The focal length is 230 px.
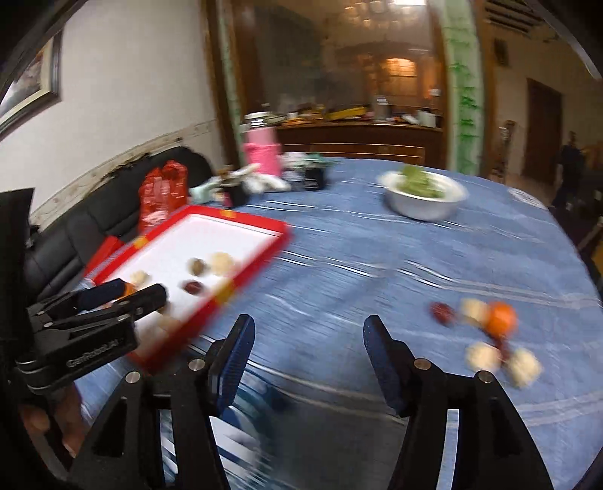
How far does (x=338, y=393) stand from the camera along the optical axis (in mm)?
159

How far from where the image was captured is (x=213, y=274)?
287 millimetres

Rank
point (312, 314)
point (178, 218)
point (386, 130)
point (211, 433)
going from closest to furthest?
point (211, 433) → point (312, 314) → point (178, 218) → point (386, 130)

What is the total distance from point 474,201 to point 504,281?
0.815ft

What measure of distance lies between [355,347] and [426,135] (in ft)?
3.71

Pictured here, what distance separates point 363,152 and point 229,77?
1.19m

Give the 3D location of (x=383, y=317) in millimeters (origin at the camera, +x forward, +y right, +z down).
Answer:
(212, 73, 56)

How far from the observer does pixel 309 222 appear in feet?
1.18

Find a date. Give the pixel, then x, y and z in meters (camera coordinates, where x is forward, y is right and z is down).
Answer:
[442, 311], at (0.193, 0.129, 0.050)

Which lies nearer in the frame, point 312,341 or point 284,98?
point 312,341

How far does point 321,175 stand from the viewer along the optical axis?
46.6cm

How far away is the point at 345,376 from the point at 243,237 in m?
0.26

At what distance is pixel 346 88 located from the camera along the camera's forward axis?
3.657ft

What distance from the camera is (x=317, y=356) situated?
0.622ft

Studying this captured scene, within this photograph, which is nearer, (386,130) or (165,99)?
(386,130)

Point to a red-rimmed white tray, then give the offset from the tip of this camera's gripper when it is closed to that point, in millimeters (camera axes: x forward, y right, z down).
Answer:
(260, 222), offset (222, -74, -93)

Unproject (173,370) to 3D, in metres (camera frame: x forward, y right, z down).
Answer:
(0.176, -0.128, 0.106)

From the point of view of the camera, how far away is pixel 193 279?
11.11 inches

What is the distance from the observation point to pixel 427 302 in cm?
21.8
